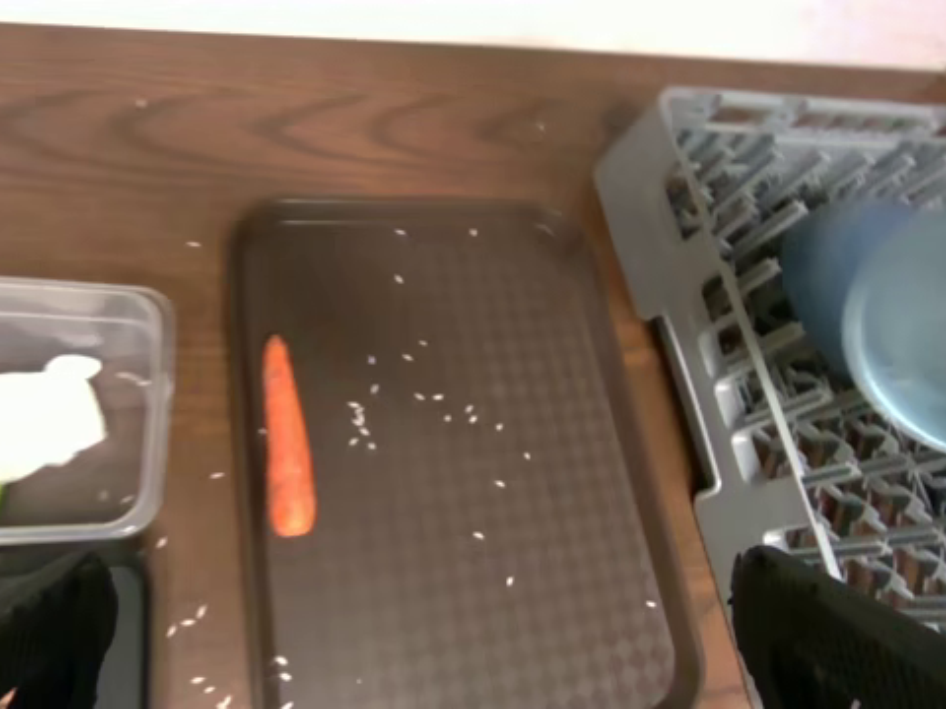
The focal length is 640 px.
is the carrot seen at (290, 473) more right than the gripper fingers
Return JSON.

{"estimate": false}

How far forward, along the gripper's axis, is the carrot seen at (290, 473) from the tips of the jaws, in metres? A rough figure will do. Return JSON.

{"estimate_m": 0.25}

